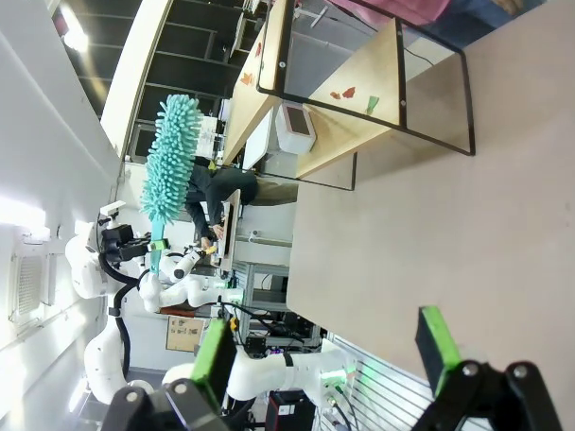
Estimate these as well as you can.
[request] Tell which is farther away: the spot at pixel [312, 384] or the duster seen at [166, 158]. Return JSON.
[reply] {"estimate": "spot at pixel [312, 384]"}
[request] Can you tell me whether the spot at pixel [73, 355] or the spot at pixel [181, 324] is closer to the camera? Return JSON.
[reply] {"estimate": "spot at pixel [181, 324]"}
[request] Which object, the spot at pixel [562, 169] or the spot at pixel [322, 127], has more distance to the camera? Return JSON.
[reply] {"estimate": "spot at pixel [322, 127]"}
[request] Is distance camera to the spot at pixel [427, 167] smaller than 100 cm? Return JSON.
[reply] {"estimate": true}
